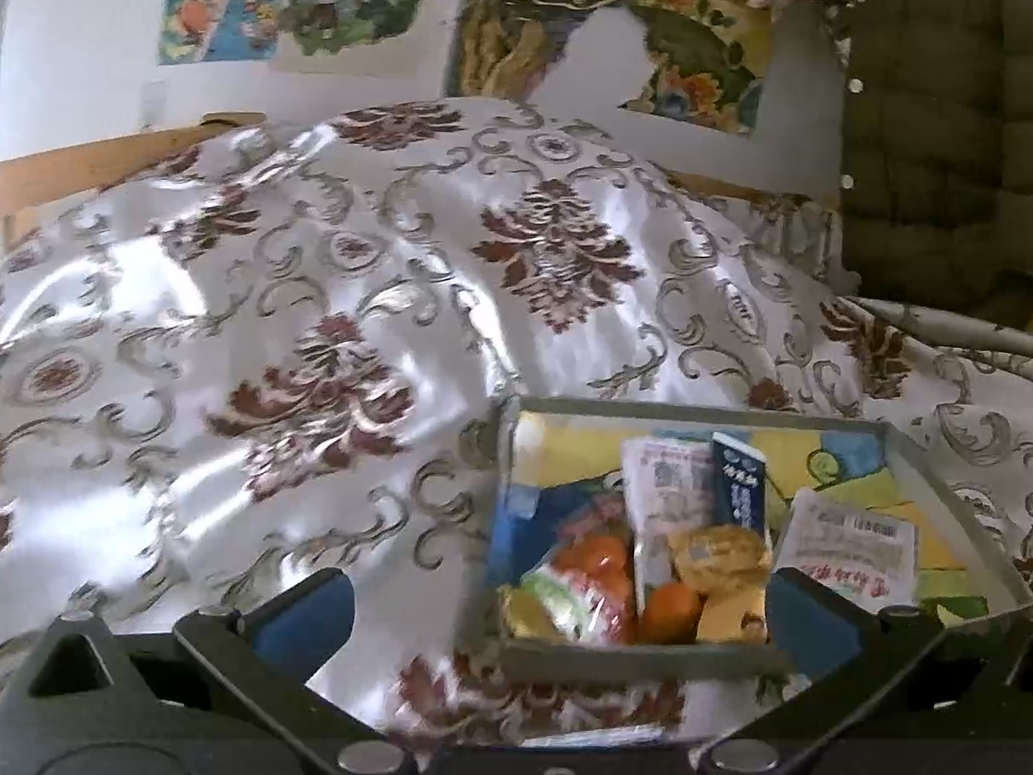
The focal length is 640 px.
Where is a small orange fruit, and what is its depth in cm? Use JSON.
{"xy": [672, 611], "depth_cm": 32.2}
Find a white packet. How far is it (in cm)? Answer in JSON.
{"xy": [862, 553], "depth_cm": 38.0}
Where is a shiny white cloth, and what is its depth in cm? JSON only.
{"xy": [242, 376], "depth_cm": 46.5}
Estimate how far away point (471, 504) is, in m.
0.43
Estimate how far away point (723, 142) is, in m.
1.01
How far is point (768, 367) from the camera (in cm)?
56.5
